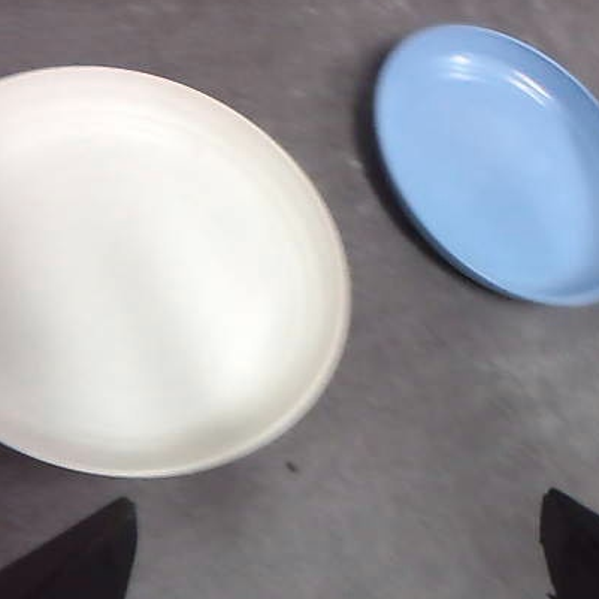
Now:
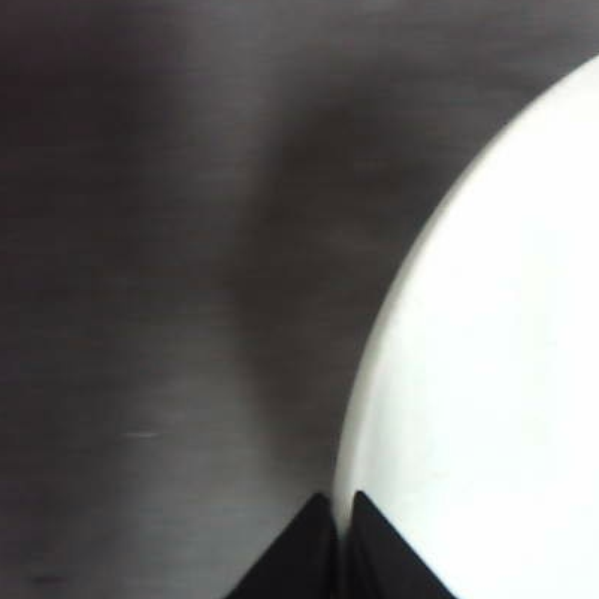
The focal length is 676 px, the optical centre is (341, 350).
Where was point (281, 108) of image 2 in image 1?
out of view
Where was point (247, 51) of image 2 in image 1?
out of view
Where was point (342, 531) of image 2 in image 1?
on the gripper
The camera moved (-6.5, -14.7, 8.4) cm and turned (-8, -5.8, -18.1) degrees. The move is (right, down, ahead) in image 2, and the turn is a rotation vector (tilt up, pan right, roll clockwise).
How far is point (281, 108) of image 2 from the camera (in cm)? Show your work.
In image 1: out of view, so can't triangulate
Depth ~ 24.0 cm
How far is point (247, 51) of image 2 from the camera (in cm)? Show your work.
In image 1: out of view, so can't triangulate
Depth ~ 23.7 cm
